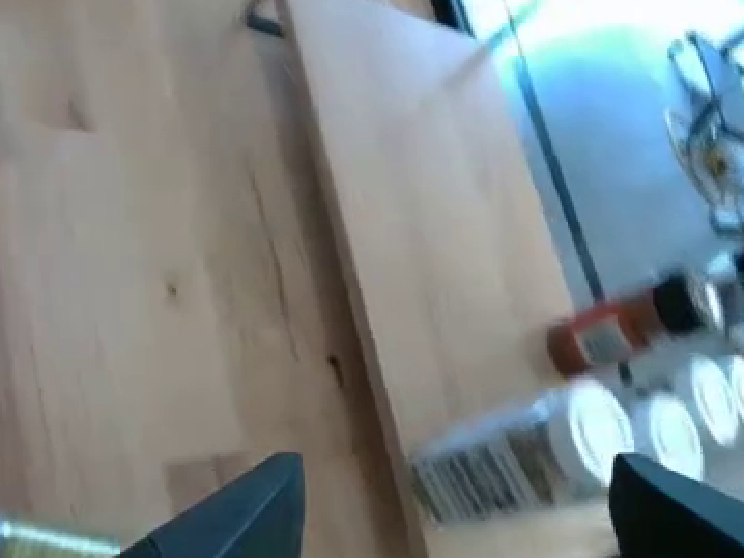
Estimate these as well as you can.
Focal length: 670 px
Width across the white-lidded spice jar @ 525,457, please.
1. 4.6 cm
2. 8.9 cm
1
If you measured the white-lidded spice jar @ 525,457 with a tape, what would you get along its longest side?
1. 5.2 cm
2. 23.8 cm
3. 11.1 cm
3
